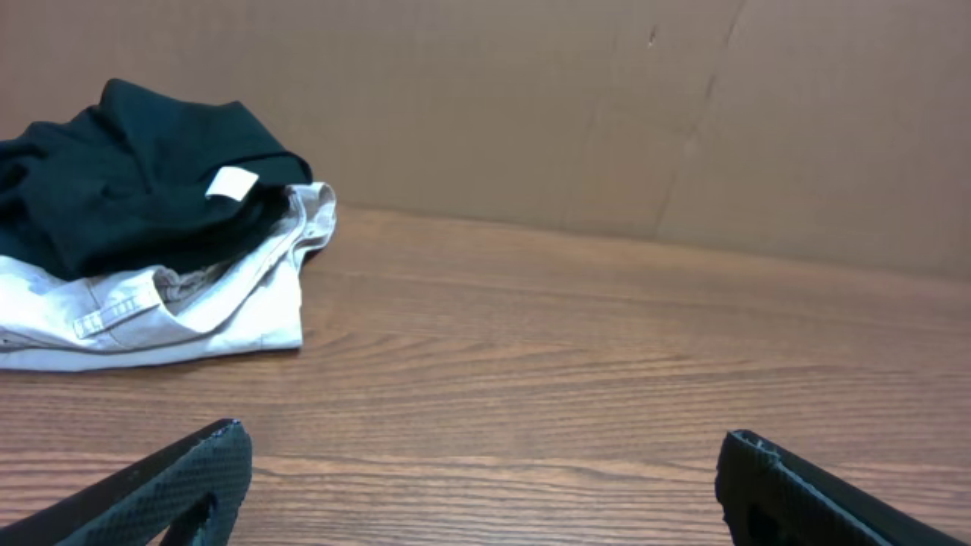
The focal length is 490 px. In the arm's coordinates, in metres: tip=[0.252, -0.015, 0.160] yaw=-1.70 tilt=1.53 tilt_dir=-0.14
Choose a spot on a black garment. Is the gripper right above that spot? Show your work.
Black garment: pixel (109, 211)
Where the gripper would land: below the picture
Gap right in the picture ≈ -0.212 m
Gap up in the picture ≈ 0.201 m
Picture right, in the arm's axes = (cos(yaw), sin(yaw)) = (cos(-1.70), sin(-1.70)) = (-0.129, -0.992)
Picture up, in the arm's axes = (-sin(yaw), cos(yaw)) = (0.992, -0.129)
Move = gap right × picture right + gap up × picture up = -0.212 × (-0.129, -0.992) + 0.201 × (0.992, -0.129) = (0.227, 0.184) m
Target = tip + move = (0.252, -0.015) + (0.227, 0.184) = (0.479, 0.169) m
Length of the move = √(0.227² + 0.184²) = 0.292 m
Lined up (within 0.02 m)? 0.292 ≥ 0.02, so no
